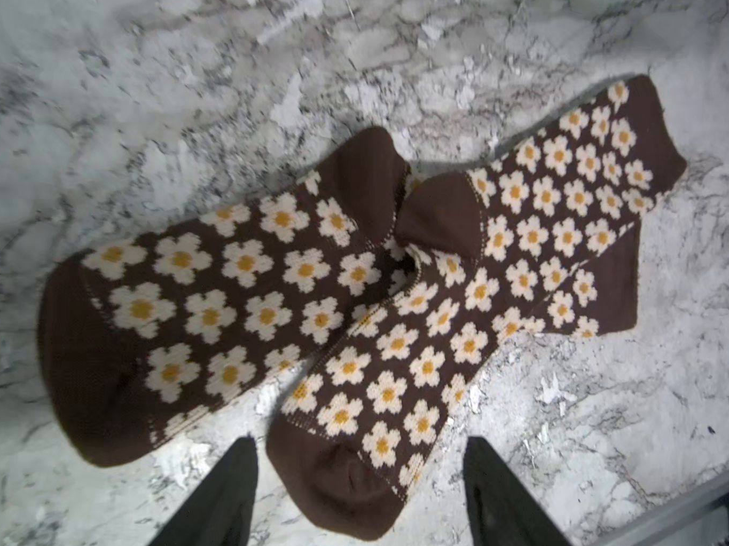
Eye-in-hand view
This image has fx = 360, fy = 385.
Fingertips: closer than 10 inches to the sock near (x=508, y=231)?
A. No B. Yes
B
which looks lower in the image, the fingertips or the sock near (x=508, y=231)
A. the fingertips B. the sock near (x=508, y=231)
A
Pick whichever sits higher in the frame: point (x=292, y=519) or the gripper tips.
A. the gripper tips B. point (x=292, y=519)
A
